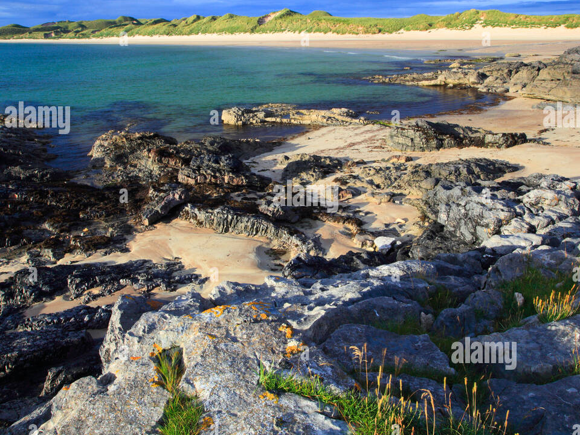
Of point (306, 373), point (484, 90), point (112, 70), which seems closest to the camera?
point (306, 373)

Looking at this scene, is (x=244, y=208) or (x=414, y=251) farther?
(x=244, y=208)

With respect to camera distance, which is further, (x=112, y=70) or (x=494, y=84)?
(x=112, y=70)

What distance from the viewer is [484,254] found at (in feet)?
31.0

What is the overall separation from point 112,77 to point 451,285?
62.1m

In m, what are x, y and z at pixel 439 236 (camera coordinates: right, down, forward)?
(4.54, 0.58, 11.90)

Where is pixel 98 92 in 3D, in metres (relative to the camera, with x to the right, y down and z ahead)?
(-20.76, -13.51, 44.38)

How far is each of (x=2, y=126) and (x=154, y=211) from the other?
63.7 feet

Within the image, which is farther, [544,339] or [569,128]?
[569,128]

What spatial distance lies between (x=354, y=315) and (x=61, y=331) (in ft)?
18.9

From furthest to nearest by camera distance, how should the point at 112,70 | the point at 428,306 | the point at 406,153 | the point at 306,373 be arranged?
the point at 112,70
the point at 406,153
the point at 428,306
the point at 306,373

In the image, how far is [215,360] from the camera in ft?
13.4

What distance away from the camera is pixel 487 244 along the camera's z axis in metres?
9.97

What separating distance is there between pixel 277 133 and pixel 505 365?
935 inches

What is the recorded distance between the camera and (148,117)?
1259 inches

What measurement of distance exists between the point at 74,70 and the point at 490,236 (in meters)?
77.3

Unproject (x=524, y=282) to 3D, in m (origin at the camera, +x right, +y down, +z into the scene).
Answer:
(4.14, 1.15, 6.87)

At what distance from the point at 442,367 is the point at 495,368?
779mm

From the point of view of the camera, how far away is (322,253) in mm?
11695

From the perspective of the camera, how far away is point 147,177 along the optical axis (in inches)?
732

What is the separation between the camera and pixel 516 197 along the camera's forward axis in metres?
12.3

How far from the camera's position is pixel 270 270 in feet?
35.9

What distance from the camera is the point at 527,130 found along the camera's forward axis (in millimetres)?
23224
